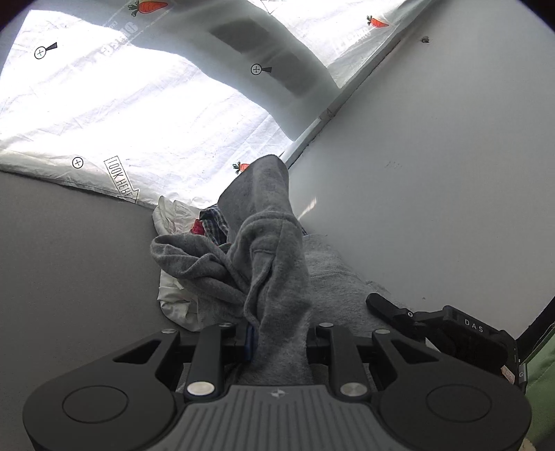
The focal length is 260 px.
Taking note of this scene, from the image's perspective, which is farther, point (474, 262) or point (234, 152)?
point (234, 152)

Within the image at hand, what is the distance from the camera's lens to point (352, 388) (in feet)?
0.20

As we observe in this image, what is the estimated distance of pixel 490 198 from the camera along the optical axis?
36.6cm

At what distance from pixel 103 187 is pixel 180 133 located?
0.23m

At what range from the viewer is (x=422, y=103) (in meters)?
0.48

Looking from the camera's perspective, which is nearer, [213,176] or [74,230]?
[74,230]

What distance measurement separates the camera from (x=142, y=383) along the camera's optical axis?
0.06 m

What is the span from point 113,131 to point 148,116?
0.284 ft

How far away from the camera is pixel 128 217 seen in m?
0.52

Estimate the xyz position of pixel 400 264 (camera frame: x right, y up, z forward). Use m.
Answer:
(0.255, -0.022, 0.491)

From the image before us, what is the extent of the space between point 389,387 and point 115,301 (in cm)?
41.8

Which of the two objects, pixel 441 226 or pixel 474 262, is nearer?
pixel 474 262

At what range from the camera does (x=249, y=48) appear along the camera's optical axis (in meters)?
0.42

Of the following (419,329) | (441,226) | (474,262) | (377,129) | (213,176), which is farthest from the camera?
(213,176)

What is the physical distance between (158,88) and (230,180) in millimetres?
318

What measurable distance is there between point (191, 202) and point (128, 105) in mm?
324

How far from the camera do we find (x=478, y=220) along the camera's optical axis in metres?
0.38

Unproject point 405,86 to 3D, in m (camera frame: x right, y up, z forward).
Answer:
(0.337, 0.434, 0.510)

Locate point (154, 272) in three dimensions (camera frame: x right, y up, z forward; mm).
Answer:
(-238, -37, 465)

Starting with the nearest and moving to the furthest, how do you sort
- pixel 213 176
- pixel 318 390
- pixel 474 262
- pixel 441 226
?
pixel 318 390 < pixel 474 262 < pixel 441 226 < pixel 213 176

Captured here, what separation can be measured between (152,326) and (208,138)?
0.44 m

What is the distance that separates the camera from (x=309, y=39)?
0.45m

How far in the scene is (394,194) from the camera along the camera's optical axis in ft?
1.70
